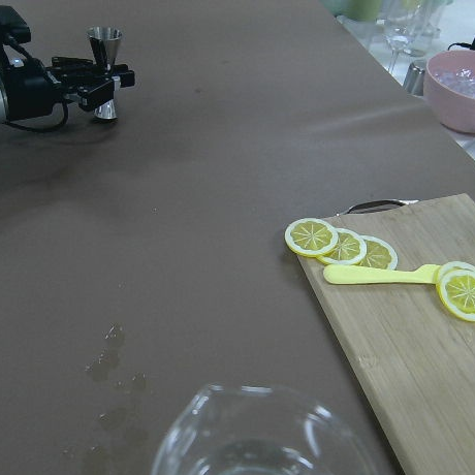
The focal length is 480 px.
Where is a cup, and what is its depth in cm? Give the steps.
Position in the image: (240, 439)
Endpoints: (163, 440), (357, 440)
Size in the image = 357 - 163 = 194 px
Physical size ~ 16.4 cm
Depth = focal length * physical size / size in the image = 480 * 16.4 / 194 = 40.6 cm
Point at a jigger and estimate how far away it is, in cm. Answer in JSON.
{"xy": [103, 38], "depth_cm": 65.6}
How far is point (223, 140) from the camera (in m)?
0.693
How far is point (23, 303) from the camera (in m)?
0.494
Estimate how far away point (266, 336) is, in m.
0.472
